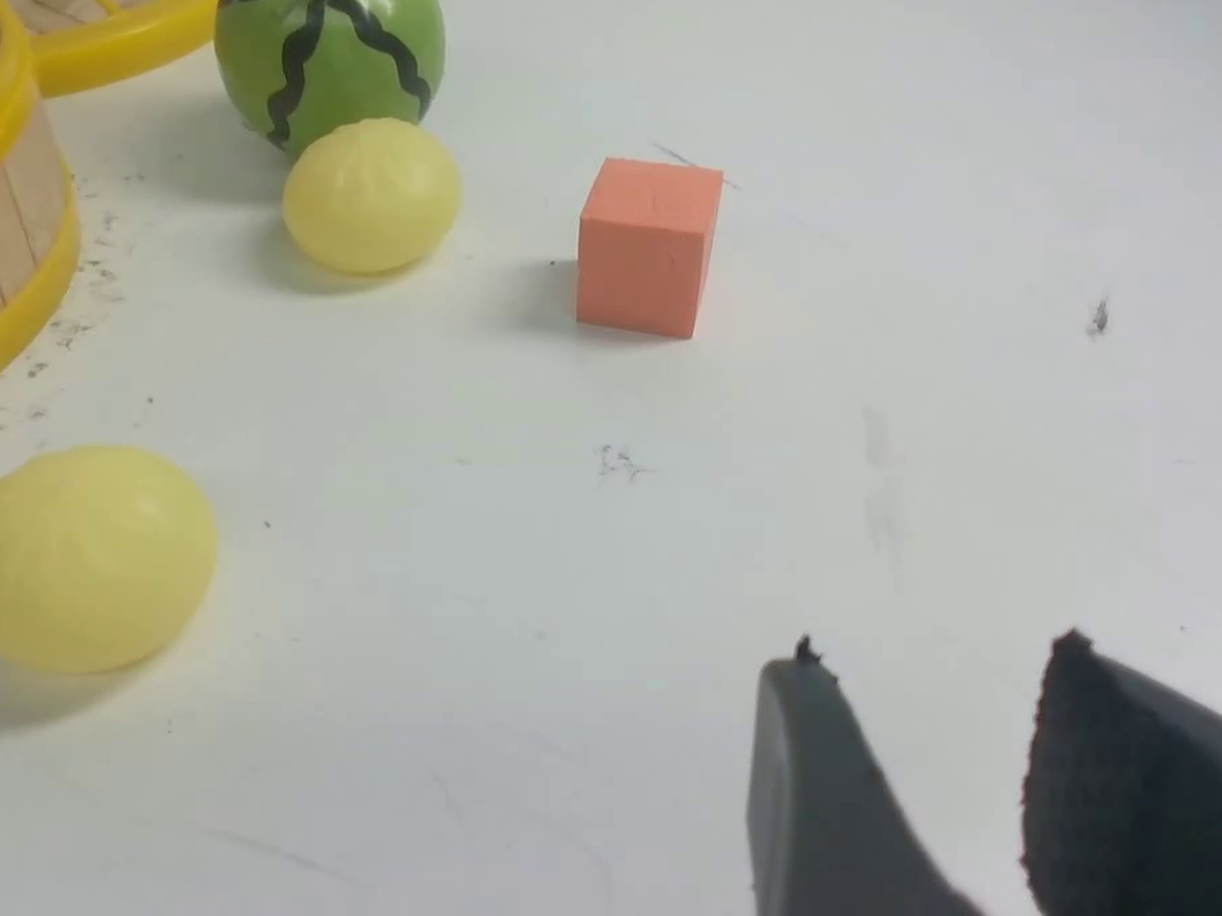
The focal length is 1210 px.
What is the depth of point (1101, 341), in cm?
33.5
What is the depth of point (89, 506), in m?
0.25
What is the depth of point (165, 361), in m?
0.34
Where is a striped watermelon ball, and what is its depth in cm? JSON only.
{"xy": [327, 42], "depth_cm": 36.7}
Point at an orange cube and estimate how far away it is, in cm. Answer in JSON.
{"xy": [649, 216], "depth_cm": 32.3}
